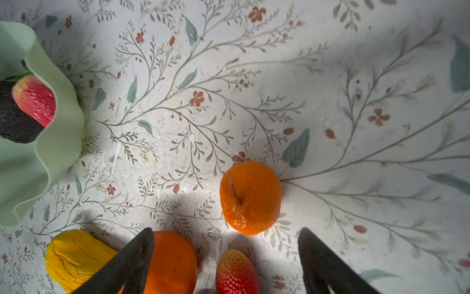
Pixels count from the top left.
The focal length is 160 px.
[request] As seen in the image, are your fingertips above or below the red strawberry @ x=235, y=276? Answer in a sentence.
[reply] In the image, the fingertips are above the red strawberry @ x=235, y=276.
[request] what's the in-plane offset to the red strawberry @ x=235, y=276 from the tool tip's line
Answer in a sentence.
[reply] The lateral and vertical move bringing the gripper in line with the red strawberry @ x=235, y=276 is 0.9 cm right and 5.9 cm down.
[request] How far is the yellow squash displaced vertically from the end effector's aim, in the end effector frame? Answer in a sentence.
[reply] Aligning the fingers with the yellow squash, as seen in the wrist camera, takes a vertical move of 10.7 cm down.
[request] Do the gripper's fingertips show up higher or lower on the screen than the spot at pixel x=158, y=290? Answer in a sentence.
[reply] In the camera image, the gripper's fingertips appear higher than the spot at pixel x=158, y=290.
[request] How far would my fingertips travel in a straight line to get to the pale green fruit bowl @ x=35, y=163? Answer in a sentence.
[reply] The separation between the fingertips and the pale green fruit bowl measures 33.6 cm.
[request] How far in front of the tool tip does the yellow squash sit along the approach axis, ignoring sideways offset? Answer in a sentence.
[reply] The axial distance from the jaws to the yellow squash is 5.6 cm.
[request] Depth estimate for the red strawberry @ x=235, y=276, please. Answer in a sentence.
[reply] The red strawberry @ x=235, y=276 sits 13.1 cm from the camera.
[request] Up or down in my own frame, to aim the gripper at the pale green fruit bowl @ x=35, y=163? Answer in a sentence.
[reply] To aim directly at the pale green fruit bowl @ x=35, y=163, the end effector must shift, in its own frame, down.
